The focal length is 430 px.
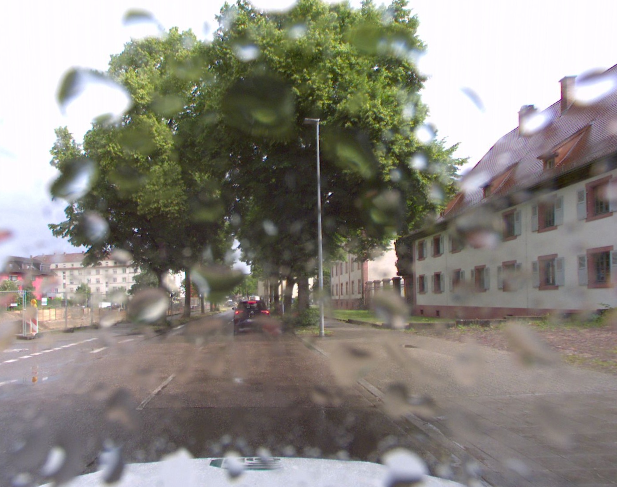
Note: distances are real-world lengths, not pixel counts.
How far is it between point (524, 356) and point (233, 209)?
28.4 m

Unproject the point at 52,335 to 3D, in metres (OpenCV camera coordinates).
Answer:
(-10.96, 3.82, 16.68)

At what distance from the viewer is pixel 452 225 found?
3444 centimetres

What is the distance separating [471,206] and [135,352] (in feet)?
83.8

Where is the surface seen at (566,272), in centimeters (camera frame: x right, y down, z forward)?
(1201, 152, 2289)

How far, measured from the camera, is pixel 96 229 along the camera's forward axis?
24308 millimetres

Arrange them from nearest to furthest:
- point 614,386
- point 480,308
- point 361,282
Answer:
point 614,386, point 480,308, point 361,282

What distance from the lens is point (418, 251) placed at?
135 ft

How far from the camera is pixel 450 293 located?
34.6m

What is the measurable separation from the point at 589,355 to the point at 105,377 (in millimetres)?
9761

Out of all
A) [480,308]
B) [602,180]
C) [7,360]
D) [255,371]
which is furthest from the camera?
[480,308]

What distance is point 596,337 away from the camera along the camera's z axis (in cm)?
1232

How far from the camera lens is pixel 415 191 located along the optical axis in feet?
64.1

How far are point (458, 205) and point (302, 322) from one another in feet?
65.4

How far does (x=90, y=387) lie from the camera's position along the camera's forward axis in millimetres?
6843

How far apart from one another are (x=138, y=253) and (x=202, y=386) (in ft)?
66.6

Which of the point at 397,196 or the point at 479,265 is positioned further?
the point at 479,265

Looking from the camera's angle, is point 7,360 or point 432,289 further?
point 432,289

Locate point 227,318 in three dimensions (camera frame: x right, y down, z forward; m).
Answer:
(-3.79, 3.37, 19.23)

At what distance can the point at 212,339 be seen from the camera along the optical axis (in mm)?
15637

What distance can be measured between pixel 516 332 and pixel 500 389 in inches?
349

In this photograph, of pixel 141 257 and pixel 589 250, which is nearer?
pixel 589 250

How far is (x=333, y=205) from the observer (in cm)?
2144
